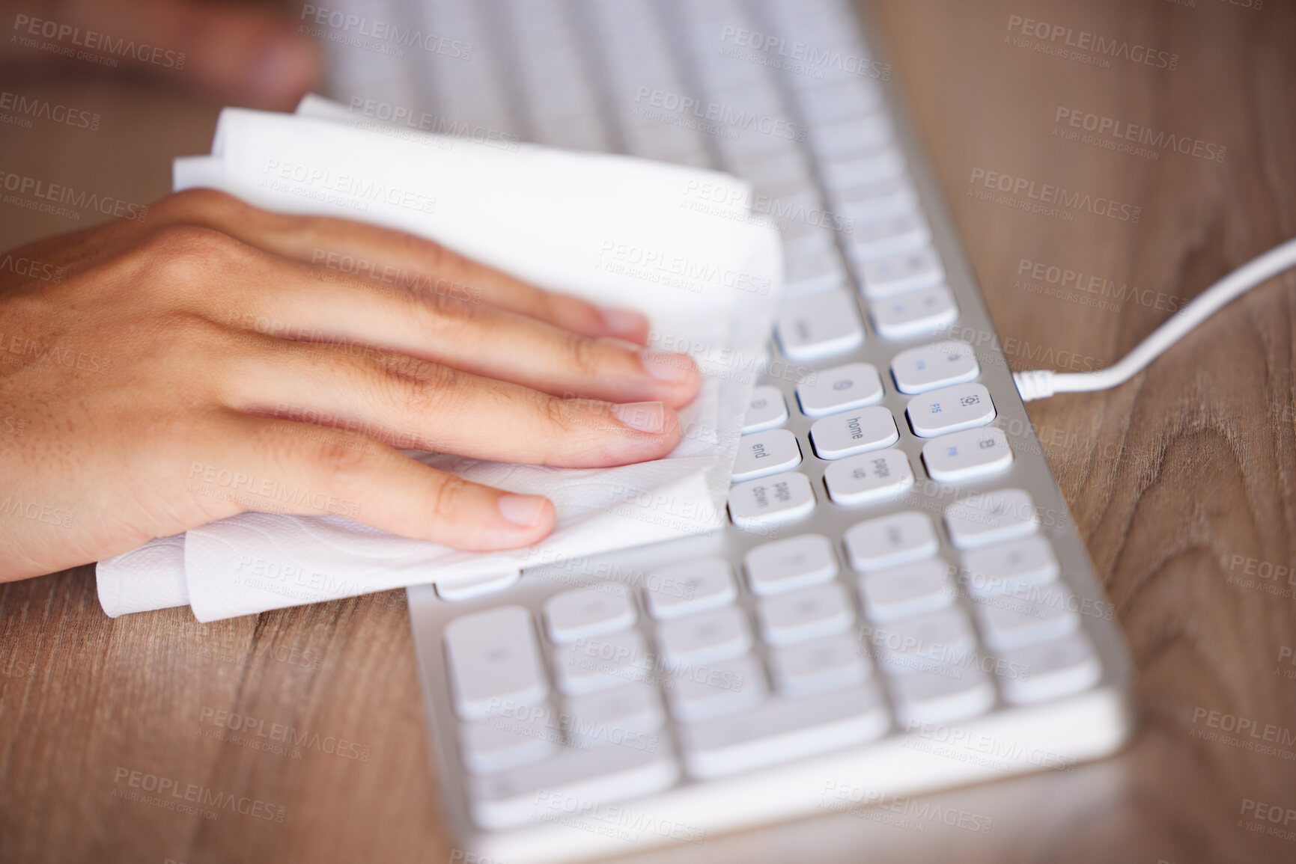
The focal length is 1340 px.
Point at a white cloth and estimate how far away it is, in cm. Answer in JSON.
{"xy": [543, 247], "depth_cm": 29.6}
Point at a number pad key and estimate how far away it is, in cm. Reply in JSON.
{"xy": [494, 660], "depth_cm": 23.7}
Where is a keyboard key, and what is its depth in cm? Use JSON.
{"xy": [783, 731], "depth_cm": 22.5}
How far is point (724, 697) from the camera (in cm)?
22.9
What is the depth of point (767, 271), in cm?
28.4
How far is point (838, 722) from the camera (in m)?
0.23
